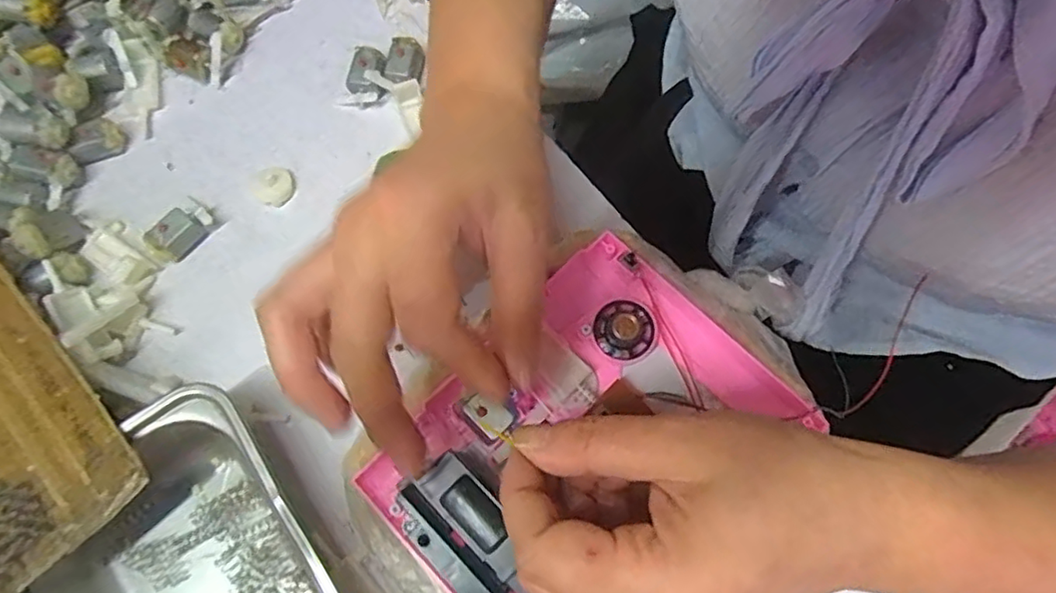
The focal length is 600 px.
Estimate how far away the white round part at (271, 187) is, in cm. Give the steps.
Endpoints: (252, 187), (295, 187)
Actual size ≈ 2.5 cm
Size in pixels = 295 − 252 = 43 px
Depth = focal length × actual size / size in pixels = 600 × 2.5 / 43 = 34.9 cm
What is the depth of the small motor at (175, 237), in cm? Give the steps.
Endpoints: (153, 254), (206, 208)
Actual size ≈ 3.8 cm
Size in pixels = √((206 − 153)² + (254 − 208)²) = 70 px
Depth = focal length × actual size / size in pixels = 600 × 3.8 / 70 = 32.6 cm
